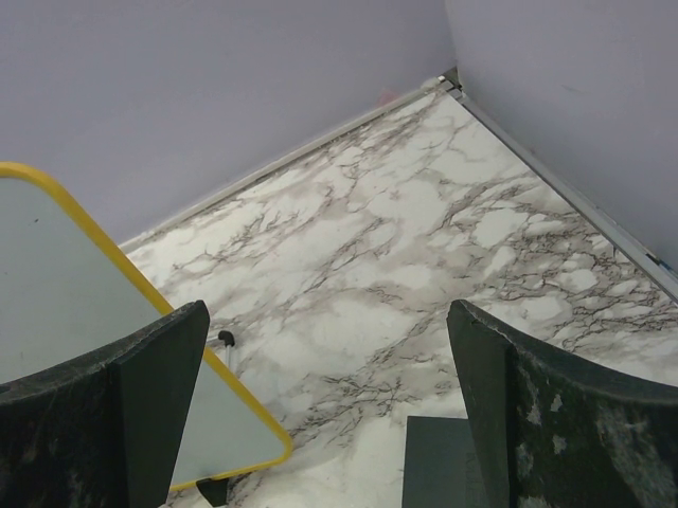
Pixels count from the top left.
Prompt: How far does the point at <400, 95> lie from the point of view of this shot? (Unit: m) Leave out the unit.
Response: 0.643

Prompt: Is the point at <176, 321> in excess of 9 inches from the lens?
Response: No.

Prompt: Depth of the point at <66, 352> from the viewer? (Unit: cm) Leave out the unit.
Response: 25.9

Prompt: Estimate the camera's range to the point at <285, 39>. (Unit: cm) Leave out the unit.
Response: 54.0

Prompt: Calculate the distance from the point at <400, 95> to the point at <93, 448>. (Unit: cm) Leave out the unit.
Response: 64.7

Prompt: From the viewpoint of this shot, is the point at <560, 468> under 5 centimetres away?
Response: No.

